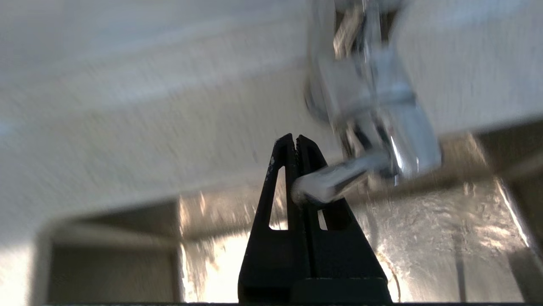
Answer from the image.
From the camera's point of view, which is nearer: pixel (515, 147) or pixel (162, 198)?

Pixel (162, 198).

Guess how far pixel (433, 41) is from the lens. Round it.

About 9 inches.

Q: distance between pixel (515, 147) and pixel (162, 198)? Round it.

About 15 inches.

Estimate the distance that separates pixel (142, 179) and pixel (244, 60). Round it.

About 5 inches.

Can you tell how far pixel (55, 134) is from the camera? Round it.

About 10 inches.

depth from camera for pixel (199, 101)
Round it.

About 10 inches.

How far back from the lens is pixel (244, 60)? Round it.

About 9 inches.

